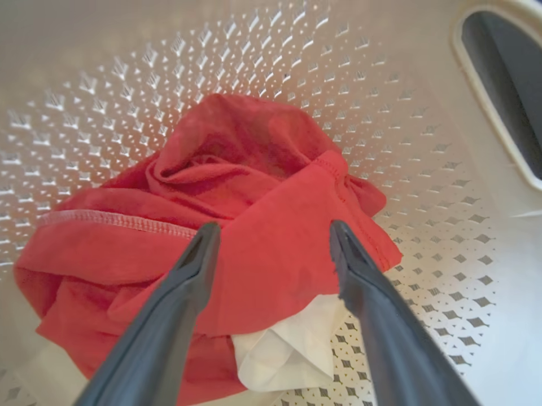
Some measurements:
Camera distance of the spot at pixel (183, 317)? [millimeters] 73
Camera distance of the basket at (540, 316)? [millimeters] 138
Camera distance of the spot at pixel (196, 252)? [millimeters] 90
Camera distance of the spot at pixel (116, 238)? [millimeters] 139
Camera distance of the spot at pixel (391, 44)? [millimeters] 137
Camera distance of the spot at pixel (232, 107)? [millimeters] 166
